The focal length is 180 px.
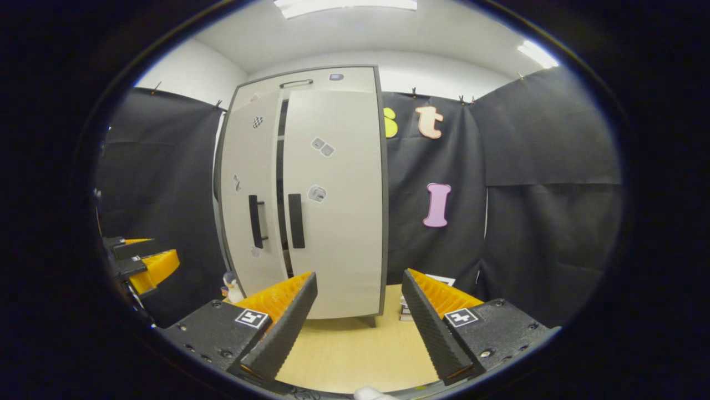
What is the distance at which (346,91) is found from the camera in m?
0.422

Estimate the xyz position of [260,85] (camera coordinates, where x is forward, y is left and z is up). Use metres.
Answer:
(0.445, 0.356, 0.504)

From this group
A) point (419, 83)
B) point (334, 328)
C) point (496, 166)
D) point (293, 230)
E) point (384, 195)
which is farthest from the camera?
point (419, 83)

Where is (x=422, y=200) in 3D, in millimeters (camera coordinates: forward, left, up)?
(1032, -408, 25)

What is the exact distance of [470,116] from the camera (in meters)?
0.928

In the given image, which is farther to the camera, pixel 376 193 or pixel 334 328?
pixel 334 328

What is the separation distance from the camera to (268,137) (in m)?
0.384

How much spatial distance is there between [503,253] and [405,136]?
1.057m

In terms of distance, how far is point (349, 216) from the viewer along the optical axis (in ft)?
1.506

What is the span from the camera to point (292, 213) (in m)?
0.413

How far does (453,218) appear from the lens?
1.005 m

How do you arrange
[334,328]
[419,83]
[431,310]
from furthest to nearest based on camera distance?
[419,83], [334,328], [431,310]

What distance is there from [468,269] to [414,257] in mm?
456

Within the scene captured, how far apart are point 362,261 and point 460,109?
4.356ft

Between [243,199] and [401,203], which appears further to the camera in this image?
[401,203]

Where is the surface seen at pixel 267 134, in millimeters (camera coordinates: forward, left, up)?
(384, 229, 204)

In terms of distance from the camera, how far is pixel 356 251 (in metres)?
0.476

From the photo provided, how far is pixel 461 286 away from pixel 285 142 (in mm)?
1456

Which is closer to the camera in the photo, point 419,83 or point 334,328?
point 334,328

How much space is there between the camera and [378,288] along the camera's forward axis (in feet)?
1.679

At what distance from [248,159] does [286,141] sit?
0.406 ft

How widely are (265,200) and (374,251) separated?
0.335 meters

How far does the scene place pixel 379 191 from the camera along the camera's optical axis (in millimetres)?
474
